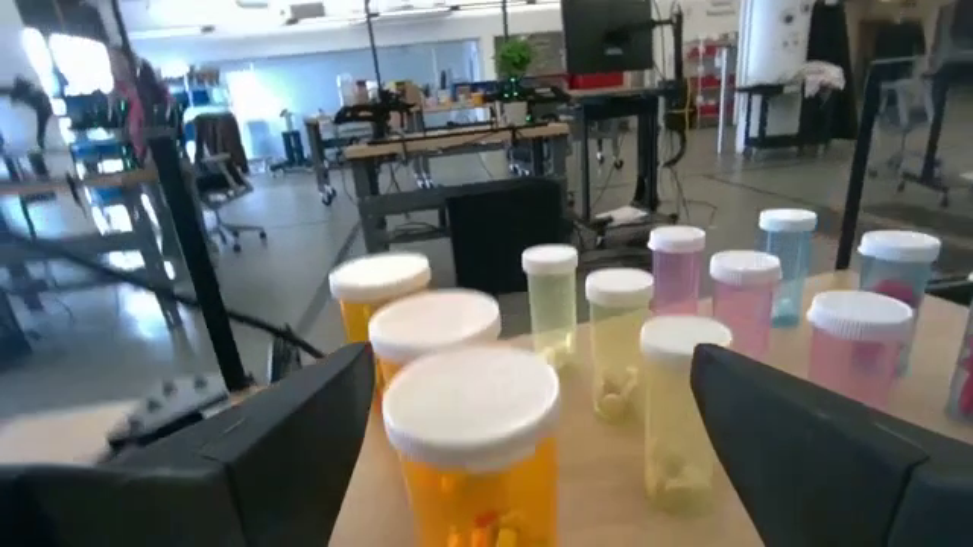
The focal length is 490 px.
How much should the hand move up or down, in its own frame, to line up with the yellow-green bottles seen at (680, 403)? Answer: Move 3.7 cm down.
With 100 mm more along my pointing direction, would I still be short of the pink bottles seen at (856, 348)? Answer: no
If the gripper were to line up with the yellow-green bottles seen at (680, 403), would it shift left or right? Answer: Looks like right.
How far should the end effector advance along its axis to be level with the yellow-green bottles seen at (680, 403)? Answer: Estimated 3.9 cm.
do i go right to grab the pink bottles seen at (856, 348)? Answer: yes
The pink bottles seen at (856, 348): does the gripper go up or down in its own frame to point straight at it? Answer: Move the gripper down.
